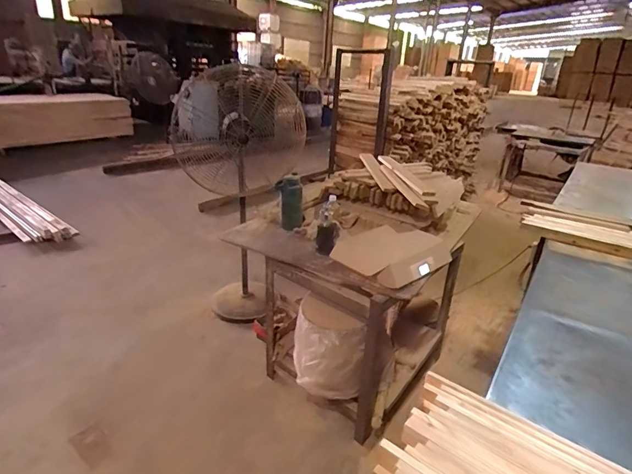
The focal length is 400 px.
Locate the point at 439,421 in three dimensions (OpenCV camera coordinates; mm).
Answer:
(267, 398, 856)

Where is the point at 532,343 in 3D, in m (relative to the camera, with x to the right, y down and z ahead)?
(0.683, 0.334, 1.249)

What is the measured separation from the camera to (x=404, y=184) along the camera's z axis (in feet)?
6.480

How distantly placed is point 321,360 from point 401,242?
55.4 centimetres

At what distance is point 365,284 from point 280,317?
0.809 m

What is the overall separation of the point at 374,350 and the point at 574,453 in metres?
0.853

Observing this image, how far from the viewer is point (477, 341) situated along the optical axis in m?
2.569

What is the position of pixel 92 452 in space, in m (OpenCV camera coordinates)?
(-0.968, 0.933, 1.717)

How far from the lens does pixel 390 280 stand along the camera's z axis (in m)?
1.439

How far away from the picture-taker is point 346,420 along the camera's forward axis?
185.7 cm

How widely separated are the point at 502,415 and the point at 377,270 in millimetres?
649

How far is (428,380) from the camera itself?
98.9 centimetres

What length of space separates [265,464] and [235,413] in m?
0.342

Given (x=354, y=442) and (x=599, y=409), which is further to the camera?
(x=354, y=442)

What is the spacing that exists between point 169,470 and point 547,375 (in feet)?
4.930

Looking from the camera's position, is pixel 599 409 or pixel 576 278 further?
pixel 576 278

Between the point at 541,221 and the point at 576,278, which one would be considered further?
the point at 541,221

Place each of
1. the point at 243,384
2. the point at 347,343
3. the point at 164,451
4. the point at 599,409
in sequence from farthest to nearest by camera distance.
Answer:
the point at 243,384 > the point at 164,451 > the point at 347,343 > the point at 599,409

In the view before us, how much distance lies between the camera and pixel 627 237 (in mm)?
2082

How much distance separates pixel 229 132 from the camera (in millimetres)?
2177

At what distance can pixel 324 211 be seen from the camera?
162.0cm

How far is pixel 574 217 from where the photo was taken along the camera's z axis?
2.315 meters

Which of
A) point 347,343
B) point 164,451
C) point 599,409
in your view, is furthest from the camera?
point 164,451
